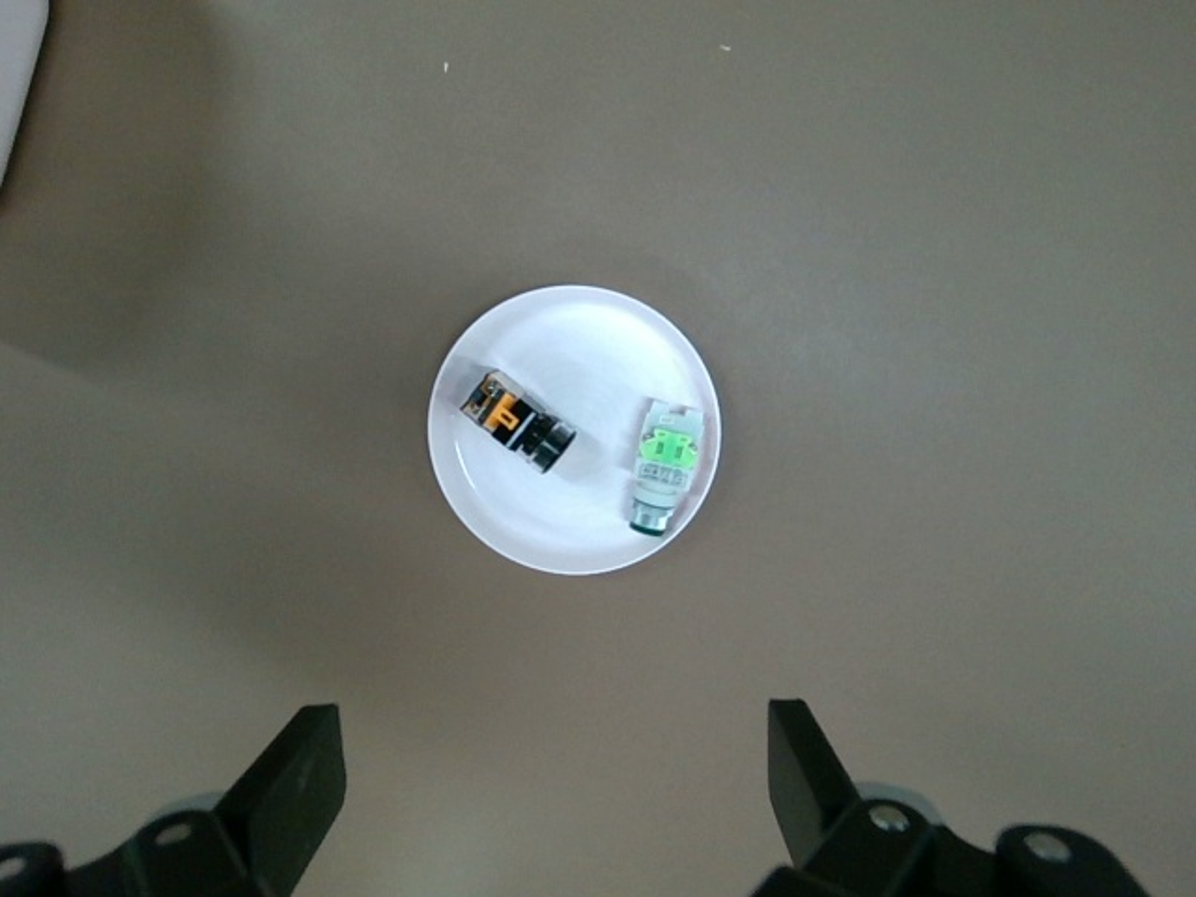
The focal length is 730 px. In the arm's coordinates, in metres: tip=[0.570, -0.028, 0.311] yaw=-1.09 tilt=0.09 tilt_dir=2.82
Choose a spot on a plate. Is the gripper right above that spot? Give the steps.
Plate: at (587, 350)
Spot straight below the gripper: (613, 457)
Offset right in the picture ~ -0.016 m
Offset up in the picture ~ 0.069 m
Picture right, in the arm's axes = (cos(yaw), sin(yaw)) = (cos(-1.09), sin(-1.09)) = (0.462, -0.887)
Picture up, in the arm's axes = (-sin(yaw), cos(yaw)) = (0.887, 0.462)
Move = offset right * picture right + offset up * picture up = -0.016 * (0.462, -0.887) + 0.069 * (0.887, 0.462) = (0.054, 0.046) m
Goal = tip + move = (0.570, -0.028) + (0.054, 0.046) = (0.624, 0.018) m
Distance to move = sqrt(0.054**2 + 0.046**2) = 0.071 m
Lined up (within 0.02 m)? 0.071 >= 0.02, so no
